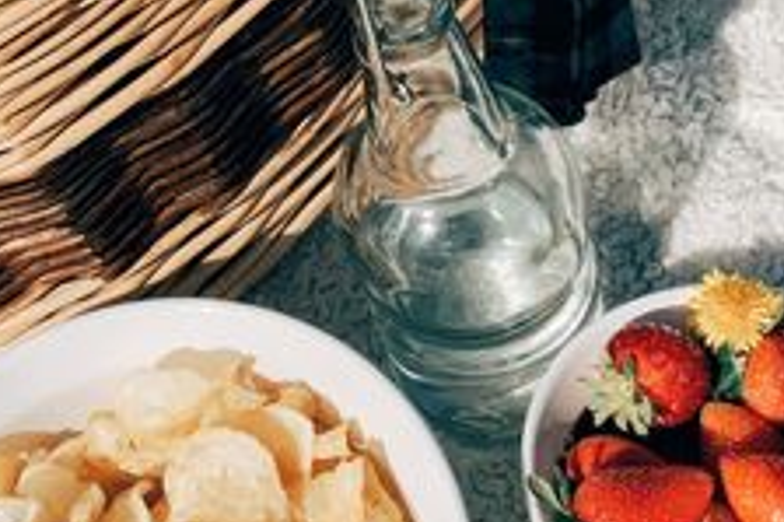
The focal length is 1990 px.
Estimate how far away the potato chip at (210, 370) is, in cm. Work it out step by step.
Edges: (163, 357), (248, 386)
True size ≈ 4.2 cm
Apparent size = √((248 − 163)² + (386 − 357)²) = 90 px
Depth = focal length × true size / apparent size = 1990 × 4.2 / 90 = 92.9 cm
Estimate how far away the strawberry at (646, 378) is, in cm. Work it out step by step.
Edges: (596, 388), (712, 388)
True size ≈ 5.3 cm
Apparent size = 712 − 596 = 116 px
Depth = focal length × true size / apparent size = 1990 × 5.3 / 116 = 90.9 cm
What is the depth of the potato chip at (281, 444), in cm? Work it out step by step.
Edges: (246, 408), (309, 477)
True size ≈ 4.2 cm
Apparent size = √((309 − 246)² + (477 − 408)²) = 93 px
Depth = focal length × true size / apparent size = 1990 × 4.2 / 93 = 89.9 cm
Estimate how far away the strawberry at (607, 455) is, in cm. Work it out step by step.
Edges: (566, 474), (653, 452)
True size ≈ 4.1 cm
Apparent size = √((653 − 566)² + (474 − 452)²) = 90 px
Depth = focal length × true size / apparent size = 1990 × 4.1 / 90 = 90.7 cm
